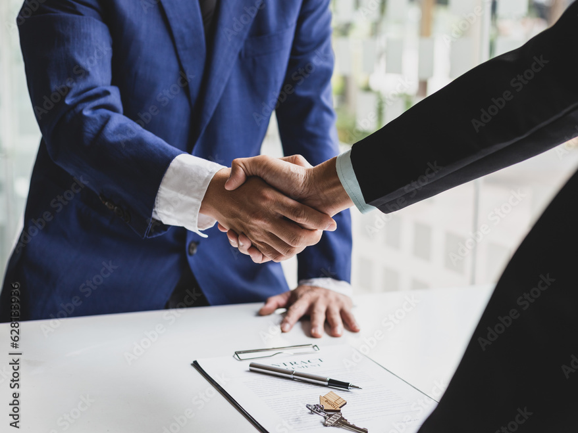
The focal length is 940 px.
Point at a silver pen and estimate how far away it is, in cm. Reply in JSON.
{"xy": [300, 376], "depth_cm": 102.1}
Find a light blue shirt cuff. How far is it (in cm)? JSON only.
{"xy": [351, 181], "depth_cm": 113.0}
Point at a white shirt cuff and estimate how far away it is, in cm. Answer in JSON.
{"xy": [185, 193], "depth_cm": 118.2}
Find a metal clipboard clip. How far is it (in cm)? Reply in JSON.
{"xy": [276, 351], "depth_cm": 110.7}
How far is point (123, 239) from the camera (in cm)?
129.1
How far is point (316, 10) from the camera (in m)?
1.414
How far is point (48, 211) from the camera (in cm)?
128.6
